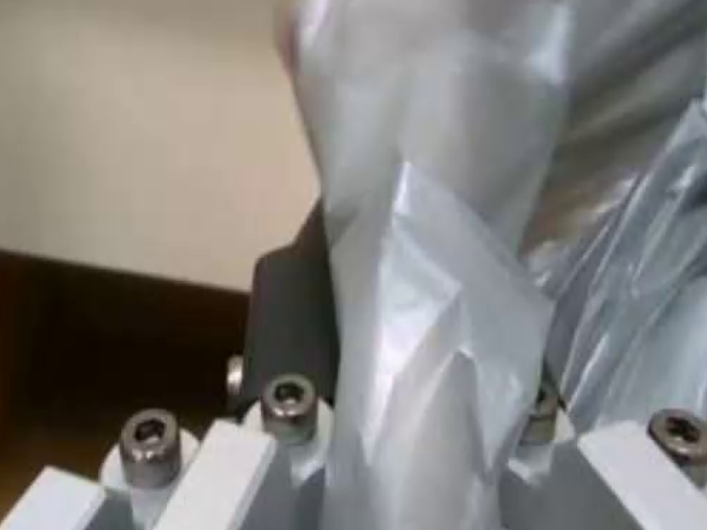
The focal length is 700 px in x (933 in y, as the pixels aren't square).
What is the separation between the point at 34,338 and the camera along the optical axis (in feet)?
2.02

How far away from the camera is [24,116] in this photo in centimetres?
33.3

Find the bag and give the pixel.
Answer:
(617, 140)

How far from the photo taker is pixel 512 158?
12.0cm

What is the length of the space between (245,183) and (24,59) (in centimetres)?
11.6

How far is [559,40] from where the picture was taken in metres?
0.13

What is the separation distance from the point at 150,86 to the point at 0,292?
0.887 feet

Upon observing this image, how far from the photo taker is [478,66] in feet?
0.39

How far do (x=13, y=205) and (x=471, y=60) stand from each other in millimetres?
303

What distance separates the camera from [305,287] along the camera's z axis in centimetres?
12.4

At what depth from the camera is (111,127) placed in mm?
338

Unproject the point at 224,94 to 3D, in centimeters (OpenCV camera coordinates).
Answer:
(-6.4, -6.3, 33.7)

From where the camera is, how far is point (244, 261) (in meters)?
0.37

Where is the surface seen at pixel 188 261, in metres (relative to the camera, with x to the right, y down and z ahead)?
(-0.088, -0.002, 0.367)
